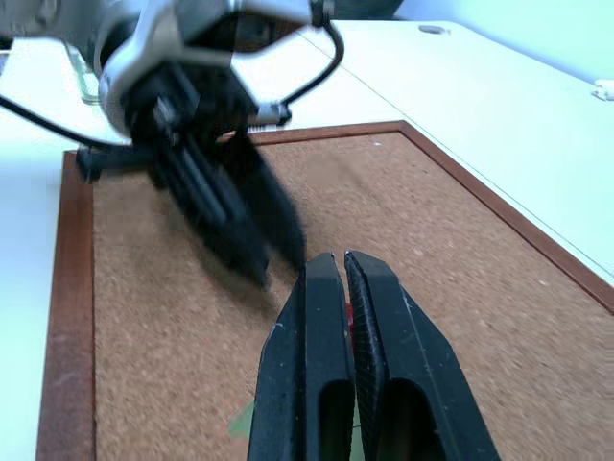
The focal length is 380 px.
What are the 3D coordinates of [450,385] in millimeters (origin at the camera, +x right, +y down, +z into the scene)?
(23, 24, 59)

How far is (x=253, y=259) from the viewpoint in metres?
0.158

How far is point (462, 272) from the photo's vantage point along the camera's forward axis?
0.218 m

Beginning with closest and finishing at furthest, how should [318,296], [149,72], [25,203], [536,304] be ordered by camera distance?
[318,296] < [149,72] < [536,304] < [25,203]

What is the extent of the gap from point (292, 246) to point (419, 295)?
80 millimetres

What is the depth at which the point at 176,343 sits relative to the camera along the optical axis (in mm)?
165

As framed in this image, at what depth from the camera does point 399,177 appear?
11.40 inches

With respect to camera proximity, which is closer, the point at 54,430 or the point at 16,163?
the point at 54,430

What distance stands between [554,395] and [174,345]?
0.169 meters

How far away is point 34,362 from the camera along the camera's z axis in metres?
0.156

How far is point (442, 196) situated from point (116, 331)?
0.745 ft

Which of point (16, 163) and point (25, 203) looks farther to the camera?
point (16, 163)

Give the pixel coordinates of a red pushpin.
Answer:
[349,314]

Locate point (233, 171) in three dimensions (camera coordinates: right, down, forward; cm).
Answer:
(-3.3, -2.9, 18.2)

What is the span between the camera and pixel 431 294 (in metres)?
0.203

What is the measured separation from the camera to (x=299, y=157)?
29.4 centimetres

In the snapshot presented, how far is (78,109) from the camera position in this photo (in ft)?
1.086

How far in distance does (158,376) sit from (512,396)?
0.152m
